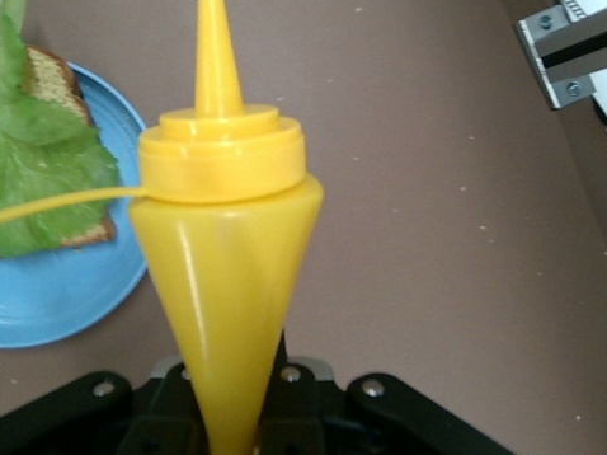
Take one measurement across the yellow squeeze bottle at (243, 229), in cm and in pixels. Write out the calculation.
Physical size ≈ 3.9 cm
Edge pixels: (133, 200), (305, 246)
Size in pixels = sqrt((305 - 133)^2 + (246 - 200)^2) = 178 px
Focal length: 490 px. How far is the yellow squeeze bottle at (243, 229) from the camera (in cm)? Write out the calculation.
Depth = focal length * physical size / size in pixels = 490 * 3.9 / 178 = 10.7 cm
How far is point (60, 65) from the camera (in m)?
0.322
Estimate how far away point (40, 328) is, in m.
0.335
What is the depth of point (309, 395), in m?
0.110
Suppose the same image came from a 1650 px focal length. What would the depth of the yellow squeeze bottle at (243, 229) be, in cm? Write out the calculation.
Depth = focal length * physical size / size in pixels = 1650 * 3.9 / 178 = 36.2 cm
